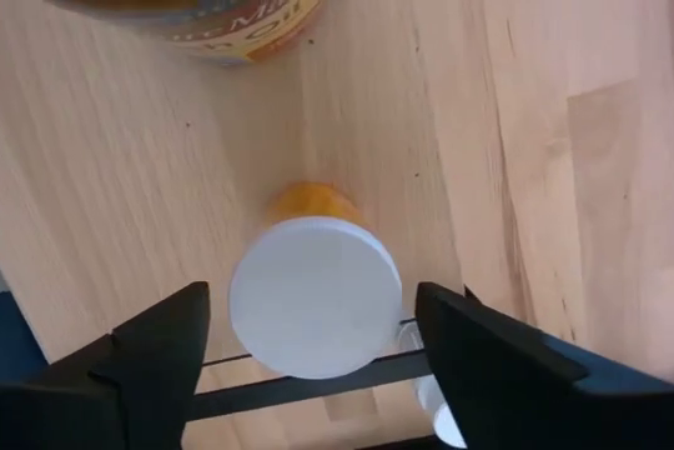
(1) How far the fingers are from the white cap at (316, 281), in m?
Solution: 0.010 m
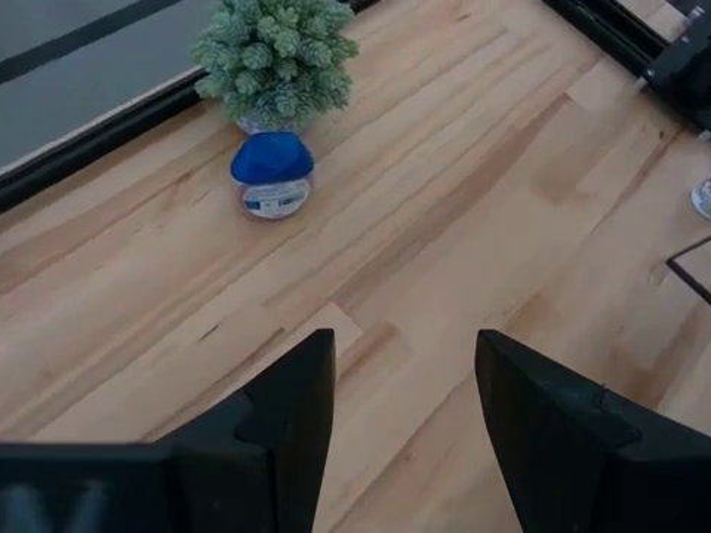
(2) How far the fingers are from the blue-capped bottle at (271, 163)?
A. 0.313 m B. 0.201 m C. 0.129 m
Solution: A. 0.313 m
